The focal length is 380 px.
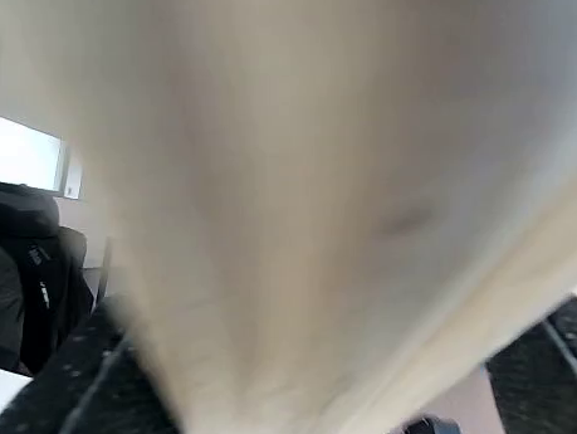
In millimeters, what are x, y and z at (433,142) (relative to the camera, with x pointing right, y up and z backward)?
(21, 10, -53)

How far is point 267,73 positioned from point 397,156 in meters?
0.023

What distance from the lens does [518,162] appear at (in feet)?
0.171

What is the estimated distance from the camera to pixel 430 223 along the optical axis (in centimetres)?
5.5

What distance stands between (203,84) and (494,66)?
4.4 centimetres

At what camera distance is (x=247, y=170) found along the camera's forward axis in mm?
59

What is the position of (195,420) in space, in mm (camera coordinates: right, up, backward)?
(-17, -38, -70)

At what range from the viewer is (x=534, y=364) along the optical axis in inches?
2.32

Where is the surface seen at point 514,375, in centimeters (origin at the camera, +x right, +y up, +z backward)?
(4.1, -2.9, -6.4)

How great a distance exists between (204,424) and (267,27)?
0.071 m

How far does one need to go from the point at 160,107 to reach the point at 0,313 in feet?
3.689

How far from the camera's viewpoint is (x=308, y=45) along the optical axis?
5.9 cm

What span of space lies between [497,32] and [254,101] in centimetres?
3.6

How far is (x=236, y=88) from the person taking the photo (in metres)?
0.061

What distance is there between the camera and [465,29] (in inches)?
2.16

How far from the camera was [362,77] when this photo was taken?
0.055 metres

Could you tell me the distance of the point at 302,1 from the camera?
0.223 feet
